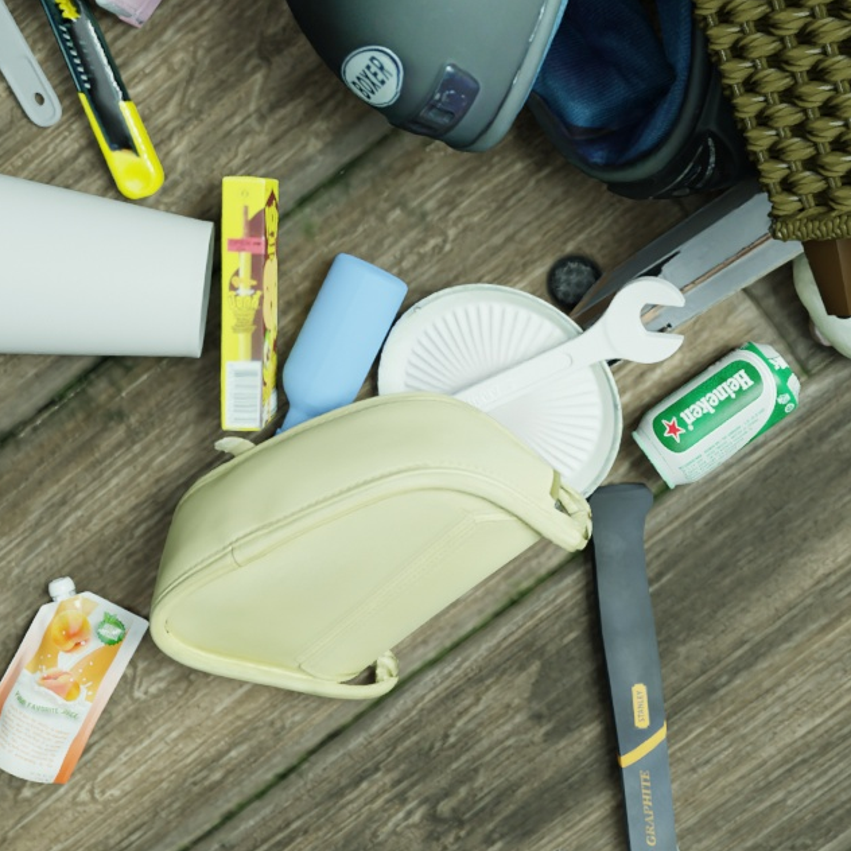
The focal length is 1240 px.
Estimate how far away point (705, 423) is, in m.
0.741
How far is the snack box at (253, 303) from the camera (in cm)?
74.5
